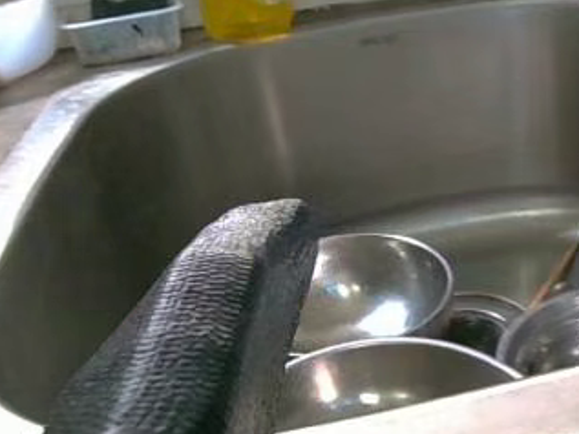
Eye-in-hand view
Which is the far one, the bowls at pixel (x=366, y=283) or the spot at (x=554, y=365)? bowls at pixel (x=366, y=283)
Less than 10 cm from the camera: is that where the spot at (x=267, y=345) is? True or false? true
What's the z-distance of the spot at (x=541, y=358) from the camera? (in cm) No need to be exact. 44
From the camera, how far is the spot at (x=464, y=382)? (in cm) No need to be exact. 41
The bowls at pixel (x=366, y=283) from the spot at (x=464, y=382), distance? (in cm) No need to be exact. 13
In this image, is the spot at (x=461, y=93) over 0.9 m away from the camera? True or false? false
